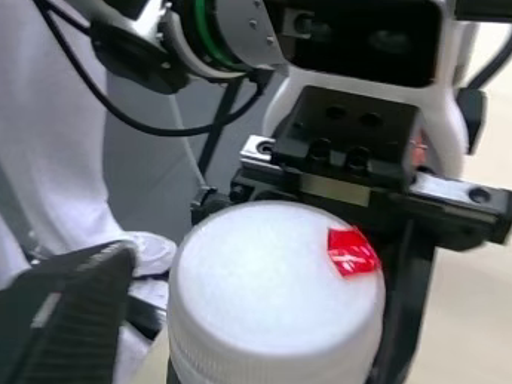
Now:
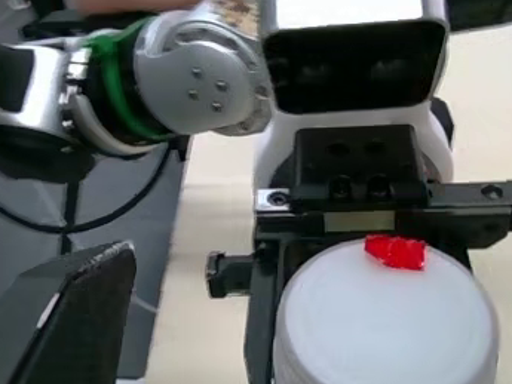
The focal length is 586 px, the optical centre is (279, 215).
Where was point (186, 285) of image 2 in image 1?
hidden
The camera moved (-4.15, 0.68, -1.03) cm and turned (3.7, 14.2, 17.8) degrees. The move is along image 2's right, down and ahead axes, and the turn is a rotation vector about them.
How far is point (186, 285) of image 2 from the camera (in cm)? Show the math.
Match in image 1: hidden, so can't triangulate
Depth by eye ≈ 34.8 cm
